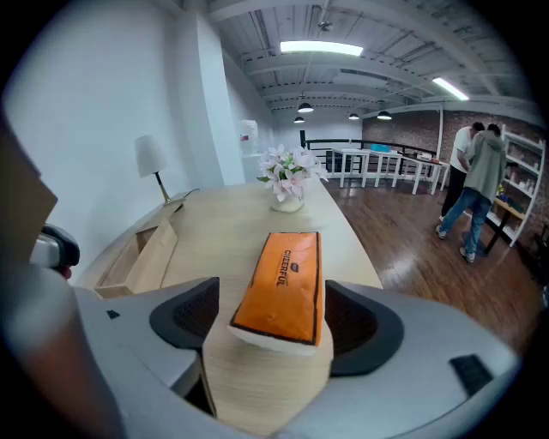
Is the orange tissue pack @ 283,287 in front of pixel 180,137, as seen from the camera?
Yep
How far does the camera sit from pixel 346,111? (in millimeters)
Approximately 3764 millimeters.
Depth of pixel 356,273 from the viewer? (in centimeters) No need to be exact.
It's roughly 19 centimeters from the lens.
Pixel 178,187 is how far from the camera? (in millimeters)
About 872 millimeters.
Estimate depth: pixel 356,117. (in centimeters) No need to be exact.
The camera is 370 centimeters from pixel 356,117.
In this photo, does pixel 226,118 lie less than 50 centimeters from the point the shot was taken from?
Nope
